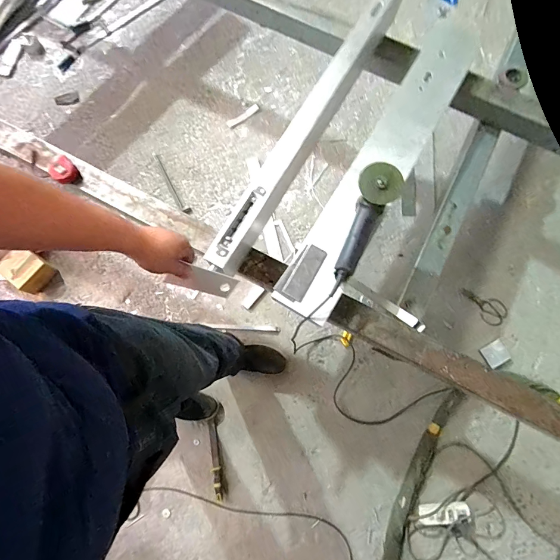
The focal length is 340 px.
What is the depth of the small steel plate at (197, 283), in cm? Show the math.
Opposite edges: (166, 275), (231, 292)
Physical size ~ 12.8 cm
Size in pixels = sqrt((231 - 166)**2 + (292 - 275)**2) = 67 px
Depth = focal length * physical size / size in pixels = 340 * 12.8 / 67 = 65.0 cm
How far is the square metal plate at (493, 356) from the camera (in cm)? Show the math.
Opposite edges: (487, 344), (501, 367)
Physical size ~ 10.7 cm
Size in pixels = sqrt((501 - 487)**2 + (367 - 344)**2) = 27 px
Depth = focal length * physical size / size in pixels = 340 * 10.7 / 27 = 134.7 cm
